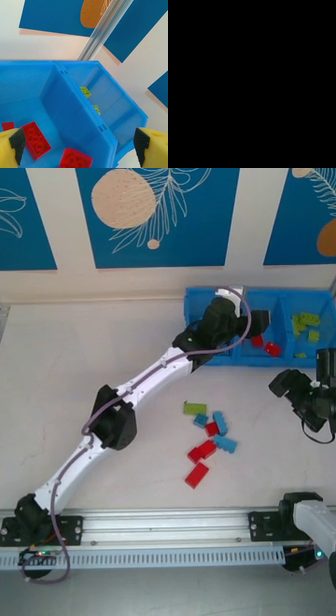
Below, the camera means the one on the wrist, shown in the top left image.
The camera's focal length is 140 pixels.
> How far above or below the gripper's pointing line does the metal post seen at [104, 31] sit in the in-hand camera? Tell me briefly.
3.0 cm up relative to the gripper axis.
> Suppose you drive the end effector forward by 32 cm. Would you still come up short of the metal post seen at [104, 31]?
yes
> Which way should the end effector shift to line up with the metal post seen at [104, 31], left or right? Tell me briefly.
It's right for the metal post seen at [104, 31].
